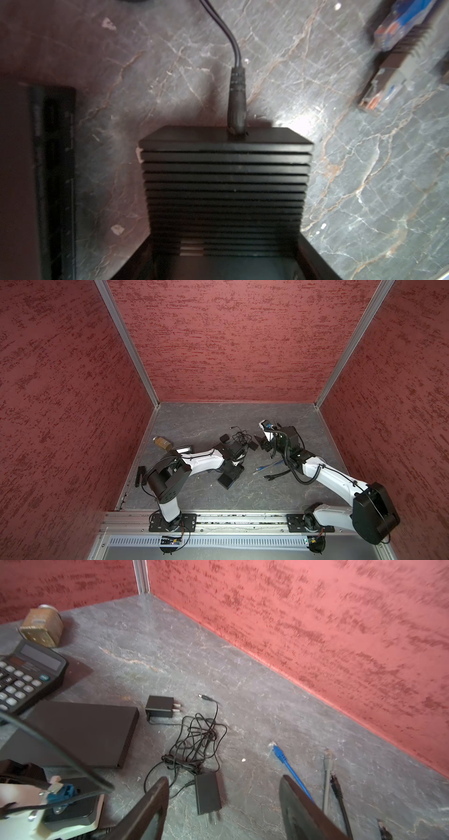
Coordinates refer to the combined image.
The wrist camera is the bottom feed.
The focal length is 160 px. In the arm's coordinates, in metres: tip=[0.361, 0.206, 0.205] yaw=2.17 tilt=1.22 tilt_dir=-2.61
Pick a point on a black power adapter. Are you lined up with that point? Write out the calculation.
Black power adapter: at (208, 793)
Where the gripper would land if lowered straight down: (198, 824)
Error right in the image ≈ 0.010 m
Error up in the image ≈ 0.033 m
Image right, in the arm's axes = (cos(yaw), sin(yaw)) = (cos(2.17), sin(2.17)) = (-0.564, 0.826)
Image up, in the arm's axes = (-sin(yaw), cos(yaw)) = (-0.826, -0.564)
Move = error right × image right + error up × image up = 0.010 × (-0.564, 0.826) + 0.033 × (-0.826, -0.564) = (-0.033, -0.010) m
Goal = tip + move = (0.361, 0.206) + (-0.033, -0.010) = (0.328, 0.196) m
Distance to move = √((-0.033)² + (-0.010)²) = 0.034 m
Lined up (within 0.02 m)? 0.034 ≥ 0.02, so no
